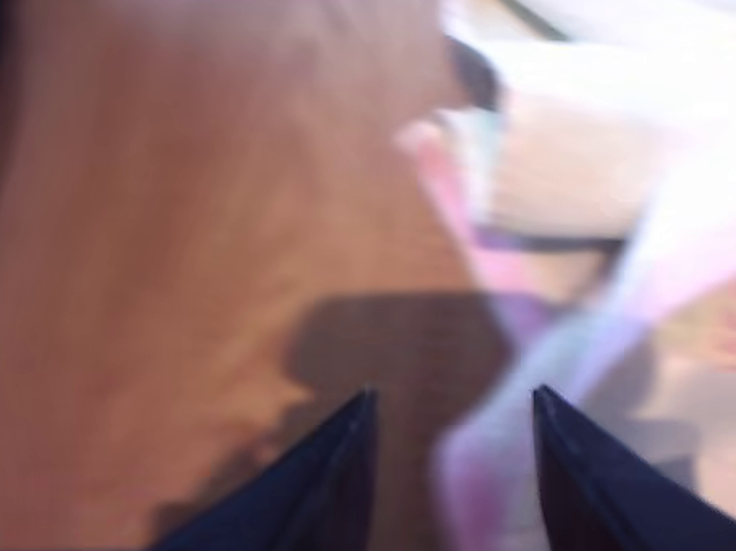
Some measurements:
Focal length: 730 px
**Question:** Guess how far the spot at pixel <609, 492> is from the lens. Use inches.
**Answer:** 3.6 inches from the camera.

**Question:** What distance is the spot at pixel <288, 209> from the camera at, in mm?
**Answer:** Maybe 253 millimeters.

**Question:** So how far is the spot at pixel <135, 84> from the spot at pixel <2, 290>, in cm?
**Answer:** It's about 9.3 centimeters.

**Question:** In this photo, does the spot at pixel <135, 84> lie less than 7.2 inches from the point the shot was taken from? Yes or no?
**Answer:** no

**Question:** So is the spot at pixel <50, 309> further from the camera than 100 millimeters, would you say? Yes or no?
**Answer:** yes

